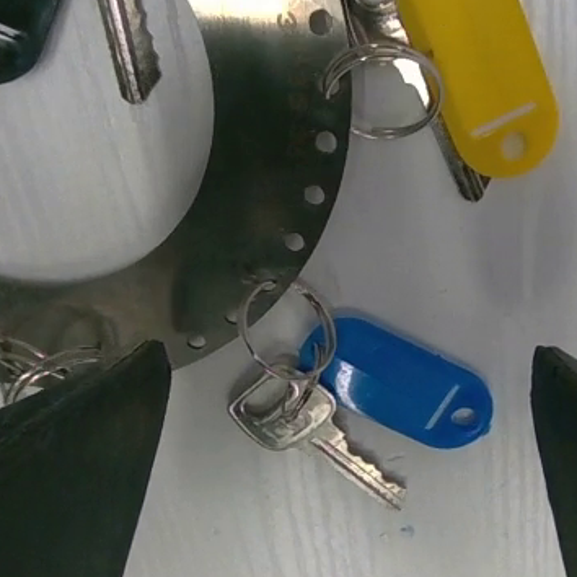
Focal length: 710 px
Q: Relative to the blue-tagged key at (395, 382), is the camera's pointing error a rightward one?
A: No
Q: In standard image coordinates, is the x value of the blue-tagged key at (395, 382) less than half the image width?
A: No
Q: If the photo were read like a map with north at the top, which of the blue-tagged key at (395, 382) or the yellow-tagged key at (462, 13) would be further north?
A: The yellow-tagged key
